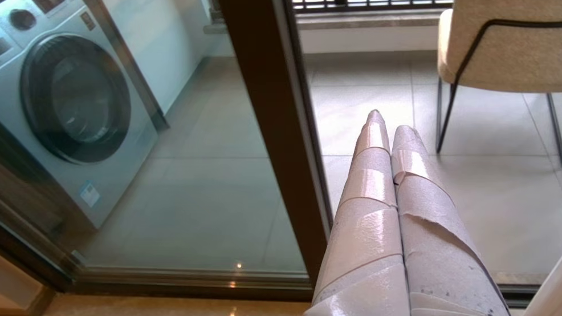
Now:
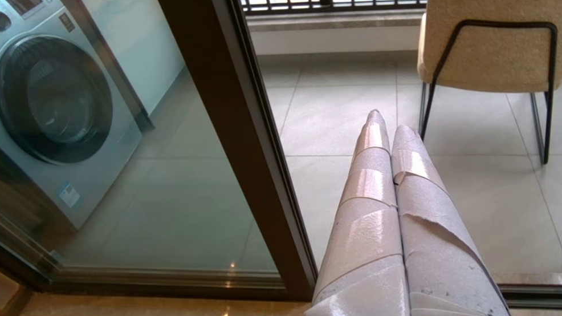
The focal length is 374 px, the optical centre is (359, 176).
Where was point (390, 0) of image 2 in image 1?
[405, 0]
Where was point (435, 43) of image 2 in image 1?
[460, 42]
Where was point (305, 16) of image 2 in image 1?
[319, 16]
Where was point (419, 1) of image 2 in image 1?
[434, 1]
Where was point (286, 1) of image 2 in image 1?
[301, 0]
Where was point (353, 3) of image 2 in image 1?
[368, 3]
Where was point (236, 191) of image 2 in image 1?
[272, 191]
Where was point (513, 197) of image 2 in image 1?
[535, 197]
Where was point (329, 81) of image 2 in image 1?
[343, 81]
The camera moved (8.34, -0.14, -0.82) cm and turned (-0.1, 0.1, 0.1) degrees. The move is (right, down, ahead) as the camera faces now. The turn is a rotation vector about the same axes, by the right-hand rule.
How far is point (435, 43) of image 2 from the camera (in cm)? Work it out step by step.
Same point in image 1: (460, 42)
Lens distortion: small
Corrected for the turn = (460, 42) rotated by (0.1, -0.1, -0.1) degrees = (459, 41)
Disparity in x = 459 − 435 = 24 px
Pixels from centre = 459 − 359 = 100 px
Depth = (focal length × move right − pixels from centre × move ahead) / disparity = (374 × 8.34 − 100 × (-0.82)) / 24 = (3119.16 − (-82)) / 24 = 3201.16 / 24 = 133.4 cm
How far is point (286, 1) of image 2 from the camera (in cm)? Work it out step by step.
Same point in image 1: (301, 0)
Lens distortion: small
Corrected for the turn = (301, 0) rotated by (0.1, -0.1, -0.1) degrees = (300, -1)
Disparity in x = 300 − 286 = 14 px
Pixels from centre = 300 − 359 = -59 px
Depth = (focal length × move right − pixels from centre × move ahead) / disparity = (374 × 8.34 − (-59) × (-0.82)) / 14 = (3119.16 − 48.38) / 14 = 3070.78 / 14 = 219.3 cm
